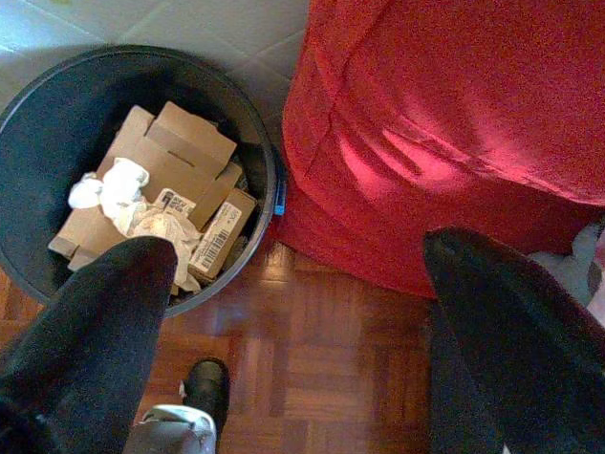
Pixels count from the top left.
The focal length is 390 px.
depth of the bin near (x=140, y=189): 520 mm
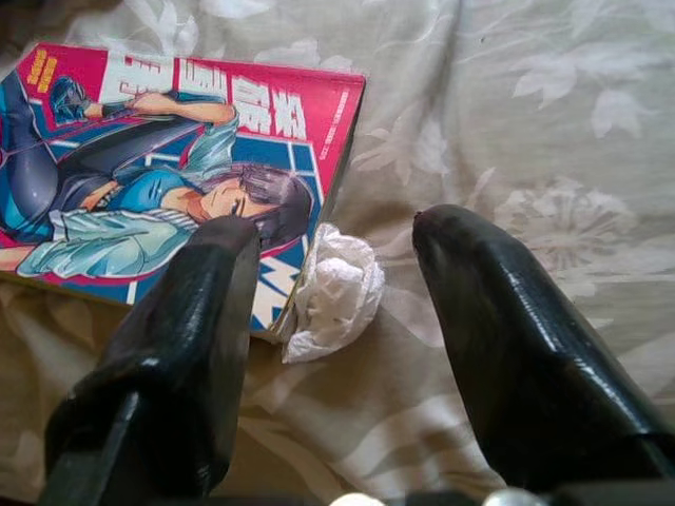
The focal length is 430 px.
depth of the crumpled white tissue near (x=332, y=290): 162 mm
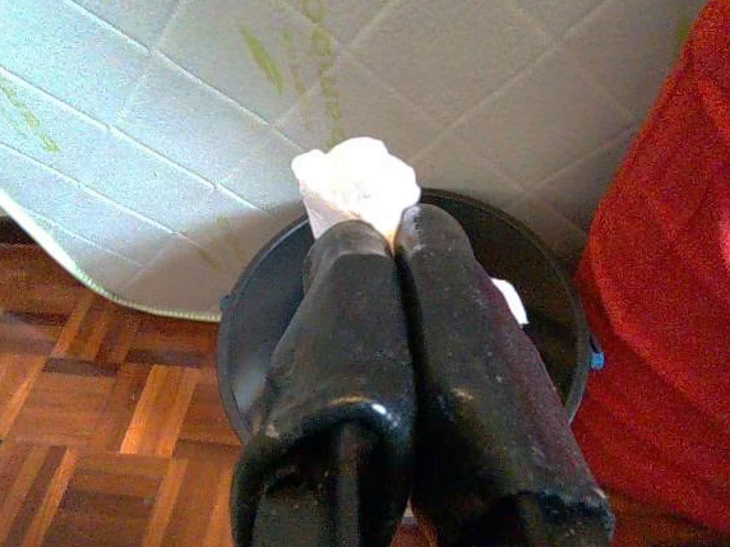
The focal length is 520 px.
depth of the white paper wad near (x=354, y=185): 104 mm
